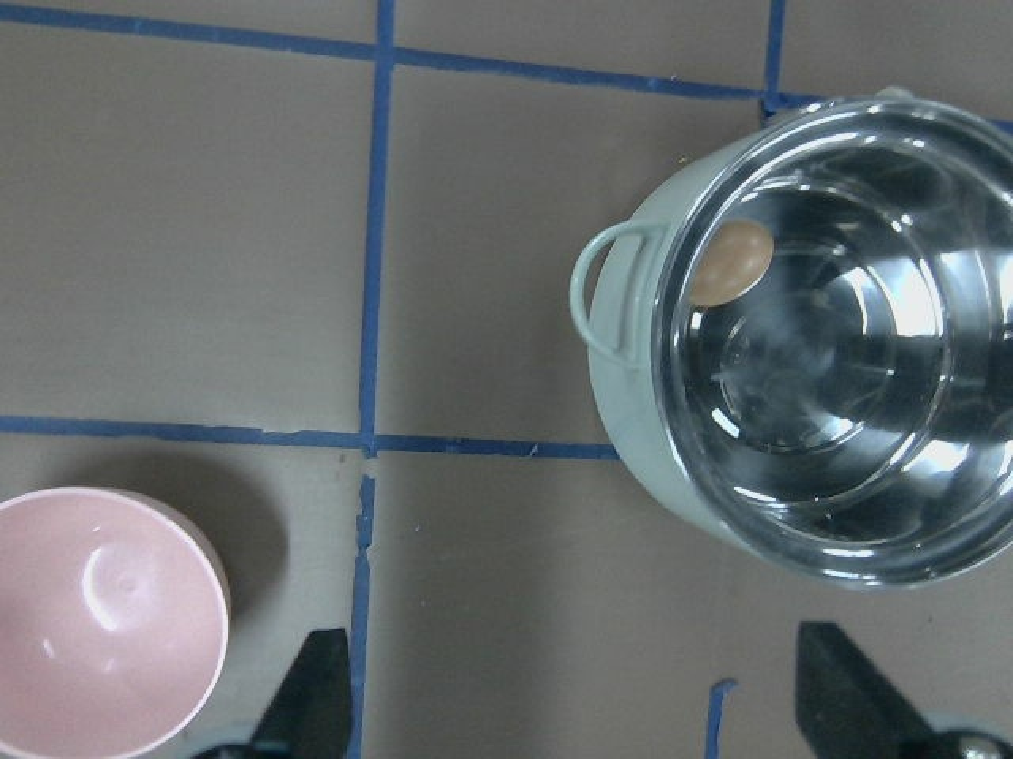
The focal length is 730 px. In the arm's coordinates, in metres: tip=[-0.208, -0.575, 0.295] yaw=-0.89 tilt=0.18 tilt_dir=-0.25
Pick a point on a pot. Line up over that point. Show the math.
Pot: at (820, 418)
Going straight down, the gripper lands at: (465, 472)
Error right in the image: about 0.212 m
Error up in the image: about 0.030 m
Image right, in the arm's axes = (cos(yaw), sin(yaw)) = (cos(-0.89), sin(-0.89)) = (0.629, -0.777)
Image up, in the arm's axes = (-sin(yaw), cos(yaw)) = (0.777, 0.629)
Move = error right * image right + error up * image up = 0.212 * (0.629, -0.777) + 0.030 * (0.777, 0.629) = (0.157, -0.146) m
Target = tip + move = (-0.208, -0.575) + (0.157, -0.146) = (-0.051, -0.721) m
Distance to move = sqrt(0.157^2 + (-0.146)^2) = 0.214 m
Lined up to begin with (within 0.02 m)? 0.214 >= 0.02, so no
